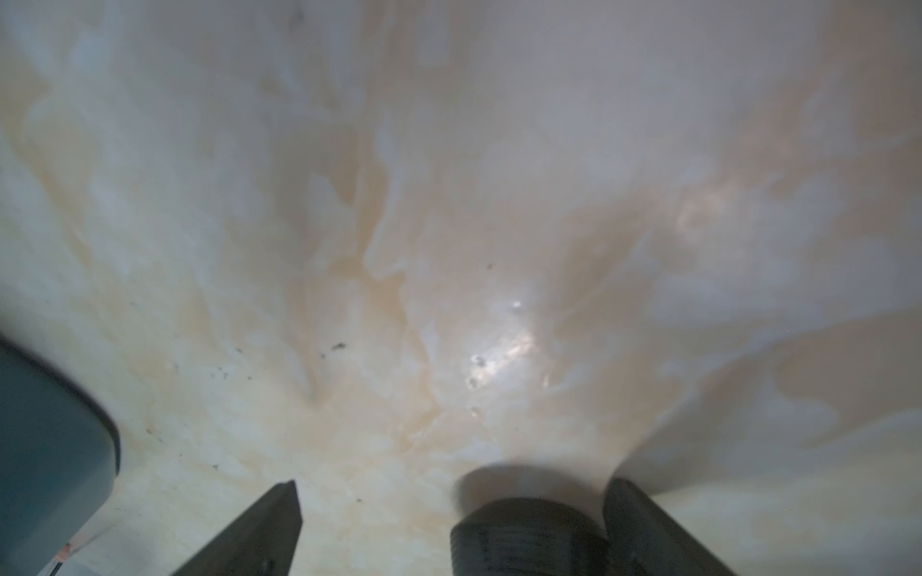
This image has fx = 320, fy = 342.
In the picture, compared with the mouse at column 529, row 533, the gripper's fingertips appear higher.
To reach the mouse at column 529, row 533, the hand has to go right.
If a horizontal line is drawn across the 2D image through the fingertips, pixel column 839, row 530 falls below it.
